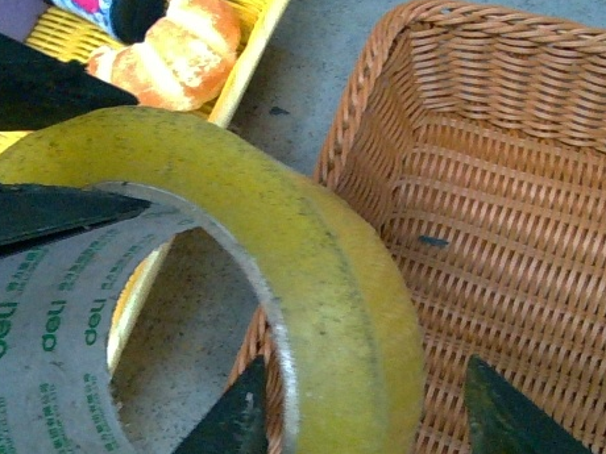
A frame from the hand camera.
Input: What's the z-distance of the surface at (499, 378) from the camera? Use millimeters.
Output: 89 mm or so.
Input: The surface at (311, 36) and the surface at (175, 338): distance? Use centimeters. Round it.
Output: 22 cm or so.
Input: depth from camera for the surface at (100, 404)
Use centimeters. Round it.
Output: Approximately 15 cm.
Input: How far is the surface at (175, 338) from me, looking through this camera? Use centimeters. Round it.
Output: It's roughly 30 cm from the lens.
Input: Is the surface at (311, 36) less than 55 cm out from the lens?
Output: Yes.
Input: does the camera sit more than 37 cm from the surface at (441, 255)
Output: No.
